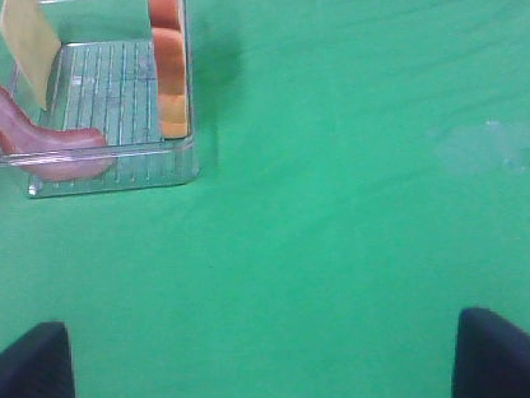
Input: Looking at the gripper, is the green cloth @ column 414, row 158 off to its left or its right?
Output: right
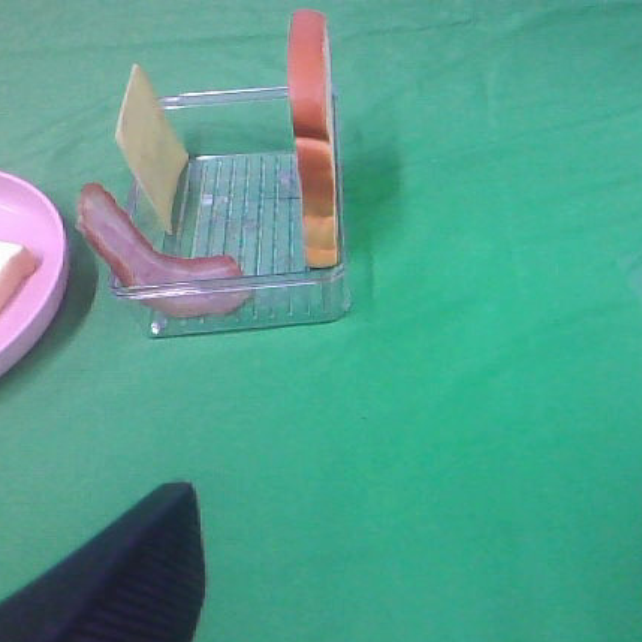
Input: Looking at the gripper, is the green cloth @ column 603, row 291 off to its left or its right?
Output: right
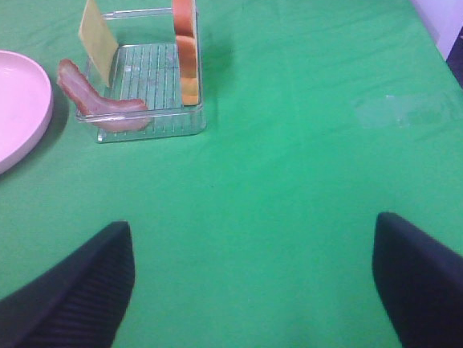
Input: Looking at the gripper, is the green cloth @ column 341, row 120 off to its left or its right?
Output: right
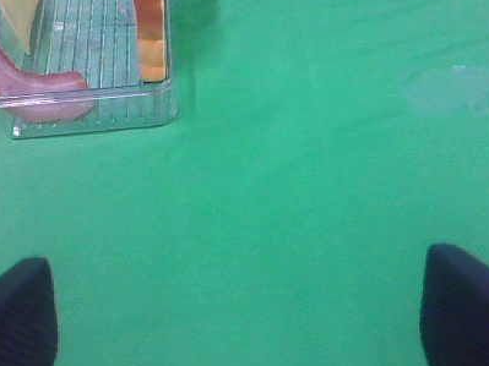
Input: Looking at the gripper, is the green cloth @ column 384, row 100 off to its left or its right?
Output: right
